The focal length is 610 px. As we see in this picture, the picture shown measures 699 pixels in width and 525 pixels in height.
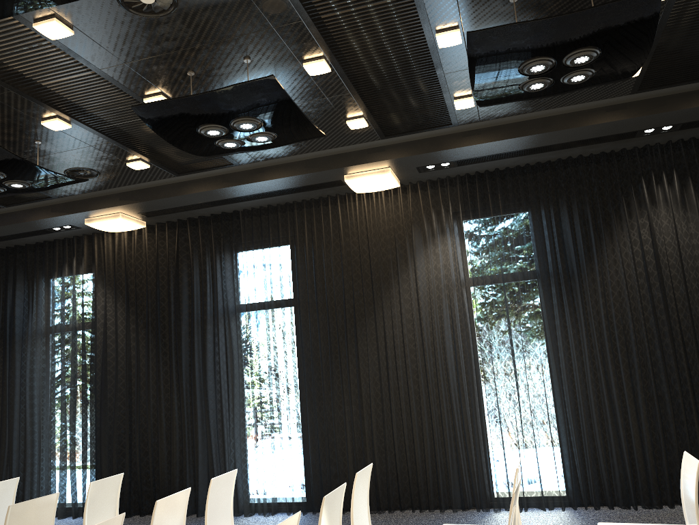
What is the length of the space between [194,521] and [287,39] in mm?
5215

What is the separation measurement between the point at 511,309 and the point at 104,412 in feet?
16.0

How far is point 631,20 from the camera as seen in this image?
3.42 meters

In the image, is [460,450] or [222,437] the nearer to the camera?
[460,450]

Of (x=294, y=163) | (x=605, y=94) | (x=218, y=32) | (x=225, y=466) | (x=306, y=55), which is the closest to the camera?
(x=218, y=32)

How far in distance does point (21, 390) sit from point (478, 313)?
576 cm

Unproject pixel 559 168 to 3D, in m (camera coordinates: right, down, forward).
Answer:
(2.17, -0.97, 6.27)

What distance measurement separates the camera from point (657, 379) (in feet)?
19.1

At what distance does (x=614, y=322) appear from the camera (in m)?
5.90

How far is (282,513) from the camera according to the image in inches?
265

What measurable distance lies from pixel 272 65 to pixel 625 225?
3.84 metres

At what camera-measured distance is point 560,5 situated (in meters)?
3.87

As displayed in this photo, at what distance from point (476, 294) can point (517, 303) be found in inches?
16.9

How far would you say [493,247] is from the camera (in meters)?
6.45

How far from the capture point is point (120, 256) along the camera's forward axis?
764cm

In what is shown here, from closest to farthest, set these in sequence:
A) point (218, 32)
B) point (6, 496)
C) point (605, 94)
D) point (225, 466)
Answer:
point (218, 32) < point (6, 496) < point (605, 94) < point (225, 466)

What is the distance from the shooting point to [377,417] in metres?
6.42

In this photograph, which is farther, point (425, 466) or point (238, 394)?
point (238, 394)

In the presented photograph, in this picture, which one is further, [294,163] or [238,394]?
[238,394]

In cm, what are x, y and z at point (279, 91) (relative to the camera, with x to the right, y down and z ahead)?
(-46, -111, 396)

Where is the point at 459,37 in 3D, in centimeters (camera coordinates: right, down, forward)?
(74, -151, 408)

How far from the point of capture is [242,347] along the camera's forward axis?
22.7 feet

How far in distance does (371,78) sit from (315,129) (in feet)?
1.97
